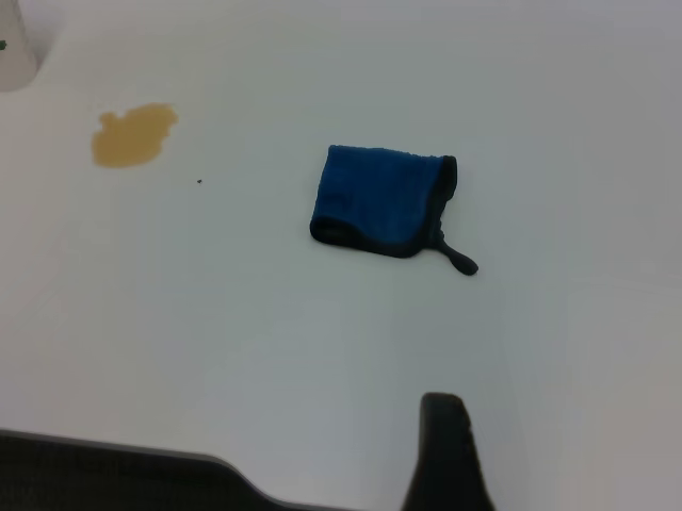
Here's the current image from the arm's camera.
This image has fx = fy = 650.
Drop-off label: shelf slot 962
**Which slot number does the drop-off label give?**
Slot 962

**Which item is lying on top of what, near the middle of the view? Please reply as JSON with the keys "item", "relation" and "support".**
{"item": "folded blue cloth", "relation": "on", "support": "white surface"}

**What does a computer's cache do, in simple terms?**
It keeps frequently used data close at hand so the computer can get to it faster.

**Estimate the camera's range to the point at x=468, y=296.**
0.524 m.

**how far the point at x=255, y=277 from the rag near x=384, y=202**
0.128 m.

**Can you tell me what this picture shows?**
A folded blue cloth with black edging lies on a white surface near a tan spill, with dark gripper parts at the bottom edge.

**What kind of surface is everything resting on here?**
A plain white tabletop

